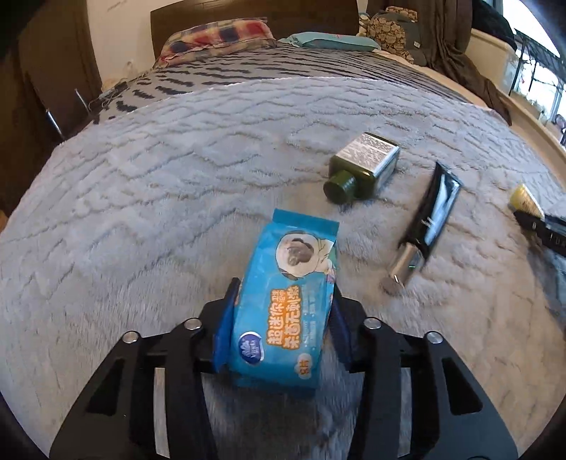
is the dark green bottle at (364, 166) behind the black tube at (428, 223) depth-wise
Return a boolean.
true
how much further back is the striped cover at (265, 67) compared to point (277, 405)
44.9 cm
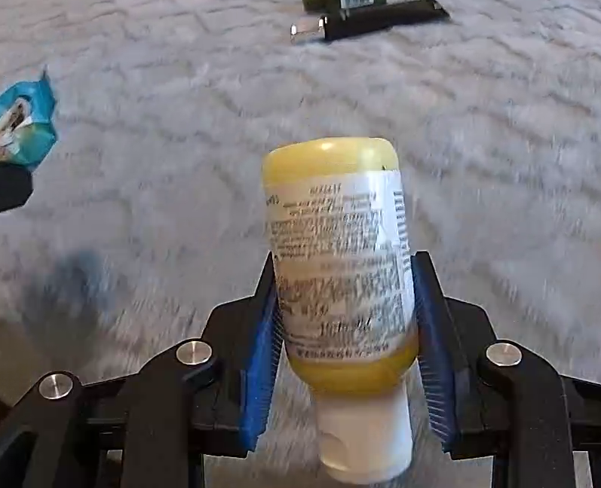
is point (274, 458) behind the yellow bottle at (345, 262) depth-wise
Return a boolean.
true
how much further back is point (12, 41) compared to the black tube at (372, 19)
7.4 cm
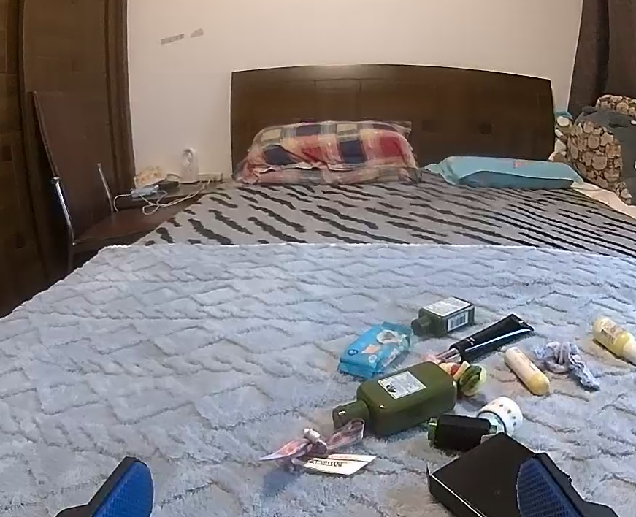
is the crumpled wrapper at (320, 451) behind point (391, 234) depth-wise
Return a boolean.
false
